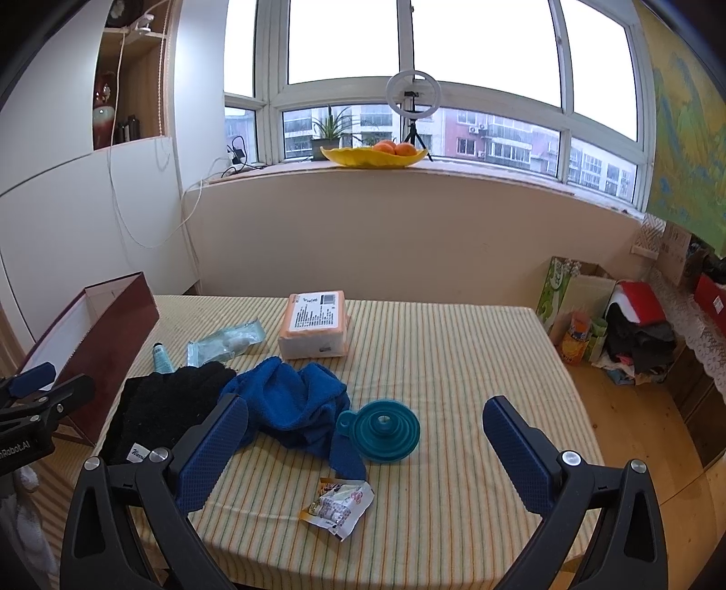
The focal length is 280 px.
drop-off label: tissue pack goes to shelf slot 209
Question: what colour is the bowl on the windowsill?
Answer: the bowl on the windowsill is yellow.

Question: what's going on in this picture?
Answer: two dark robot arms with blue padding reach over a striped tabletop scattered with cloths, packets and other household things, in a room with a wide window.

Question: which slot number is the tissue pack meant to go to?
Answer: the tissue pack is meant to go to slot 209.

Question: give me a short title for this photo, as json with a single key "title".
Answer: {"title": "robot arms at a cluttered table by a window"}

Question: Seen from the camera, which is farther off, the striped table at 453,345 or the spot at pixel 563,394? Use a full sentence.
Answer: Comparing the striped table at 453,345 with the spot at pixel 563,394, the object at greater depth is the striped table at 453,345.

